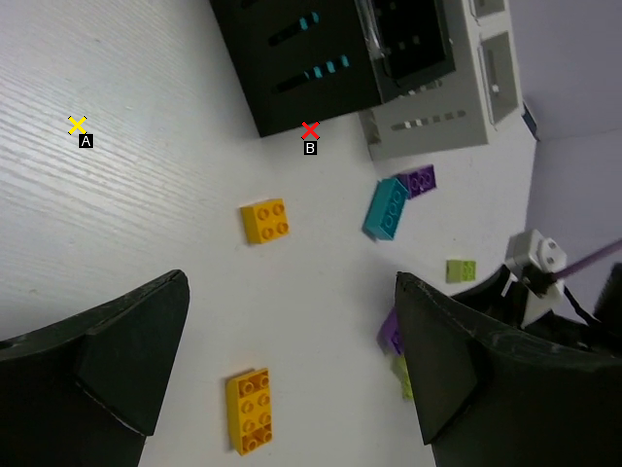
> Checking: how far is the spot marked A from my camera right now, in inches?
9.3
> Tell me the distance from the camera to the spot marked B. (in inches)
14.6
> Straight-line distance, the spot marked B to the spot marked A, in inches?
8.0
